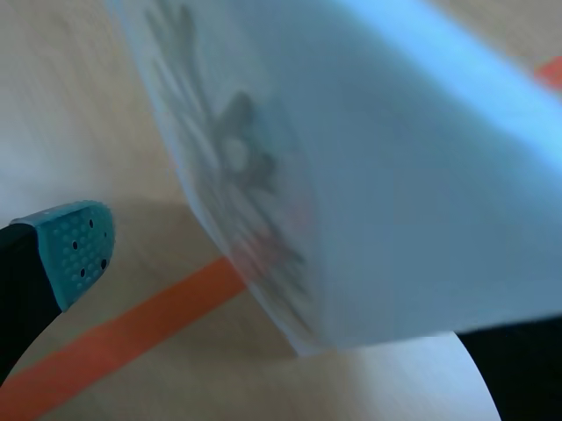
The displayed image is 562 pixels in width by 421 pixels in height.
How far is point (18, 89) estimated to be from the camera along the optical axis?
216 mm

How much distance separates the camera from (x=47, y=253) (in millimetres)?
86

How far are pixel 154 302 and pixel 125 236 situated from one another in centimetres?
3.9

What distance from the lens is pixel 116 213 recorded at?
0.183 m

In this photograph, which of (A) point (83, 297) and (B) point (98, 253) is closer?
(B) point (98, 253)

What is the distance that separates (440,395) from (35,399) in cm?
17.8

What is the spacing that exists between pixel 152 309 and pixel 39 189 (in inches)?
3.77

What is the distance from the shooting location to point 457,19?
0.265 m

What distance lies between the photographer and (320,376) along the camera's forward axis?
155mm

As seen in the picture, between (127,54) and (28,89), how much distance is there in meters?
0.065

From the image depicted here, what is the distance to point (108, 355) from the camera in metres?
0.154

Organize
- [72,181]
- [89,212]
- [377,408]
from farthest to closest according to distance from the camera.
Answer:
[72,181] → [377,408] → [89,212]

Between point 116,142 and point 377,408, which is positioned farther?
point 116,142

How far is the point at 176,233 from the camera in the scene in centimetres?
18.0

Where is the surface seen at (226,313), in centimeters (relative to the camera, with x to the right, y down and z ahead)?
(-2.9, 5.0, 16.5)

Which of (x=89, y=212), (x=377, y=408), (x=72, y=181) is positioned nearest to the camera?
(x=89, y=212)

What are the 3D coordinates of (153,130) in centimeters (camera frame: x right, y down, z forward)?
(-8.1, -4.8, 20.7)

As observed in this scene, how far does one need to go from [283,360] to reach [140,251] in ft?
0.293

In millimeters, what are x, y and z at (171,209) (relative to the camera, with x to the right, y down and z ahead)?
(-62, 0, 186)

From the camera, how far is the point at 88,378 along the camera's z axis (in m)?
0.150

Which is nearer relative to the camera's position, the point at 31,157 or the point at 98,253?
the point at 98,253

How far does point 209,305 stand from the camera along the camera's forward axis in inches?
6.52

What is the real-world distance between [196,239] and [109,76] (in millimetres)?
132
